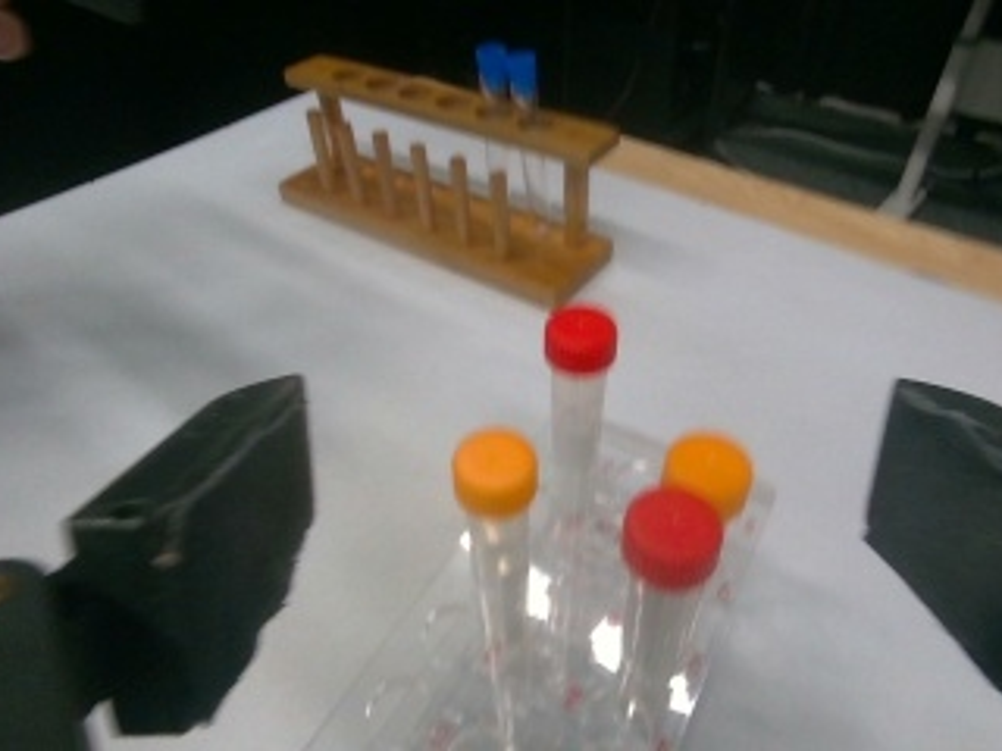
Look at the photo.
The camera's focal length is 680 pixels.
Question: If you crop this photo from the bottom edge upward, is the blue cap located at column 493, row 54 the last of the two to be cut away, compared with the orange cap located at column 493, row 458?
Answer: yes

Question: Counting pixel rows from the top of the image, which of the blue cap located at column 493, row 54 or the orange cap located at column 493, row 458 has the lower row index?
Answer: the blue cap

